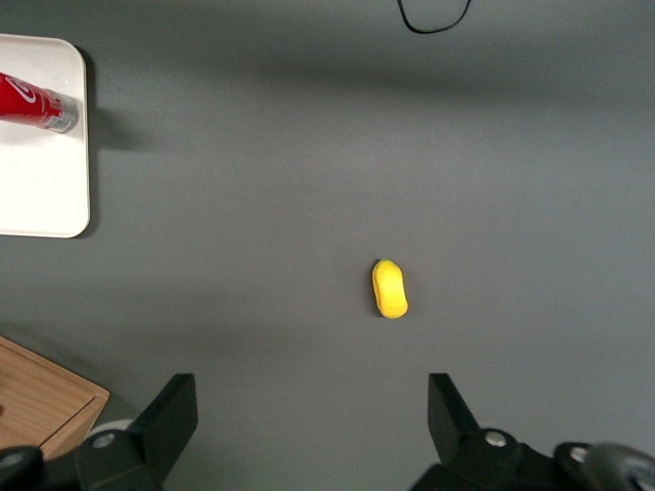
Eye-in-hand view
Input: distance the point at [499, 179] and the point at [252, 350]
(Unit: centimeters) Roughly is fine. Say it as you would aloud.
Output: forty-five centimetres
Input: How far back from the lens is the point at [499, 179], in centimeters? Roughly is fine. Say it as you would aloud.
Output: fifty-eight centimetres
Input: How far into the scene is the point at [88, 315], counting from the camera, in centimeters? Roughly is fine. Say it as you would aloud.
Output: fifty-eight centimetres
